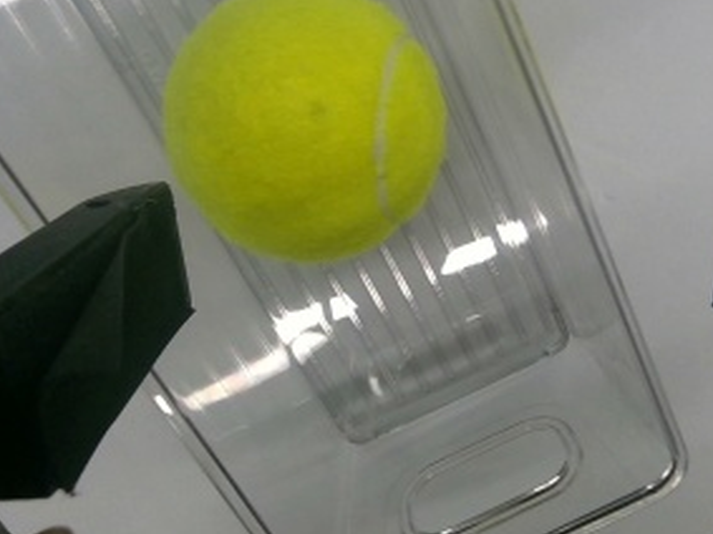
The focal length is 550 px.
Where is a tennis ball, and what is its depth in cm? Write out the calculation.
Pixel: (308, 109)
Edges: (215, 13), (394, 228)
Span in pixels = √((394 − 215)² + (228 − 13)²) = 280 px
True span ≈ 5.8 cm
Distance from the camera = focal length × true span ÷ span in pixels = 550 × 5.8 ÷ 280 = 11.4 cm
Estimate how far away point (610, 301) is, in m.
0.201
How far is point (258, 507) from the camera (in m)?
0.208
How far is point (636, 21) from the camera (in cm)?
17.4
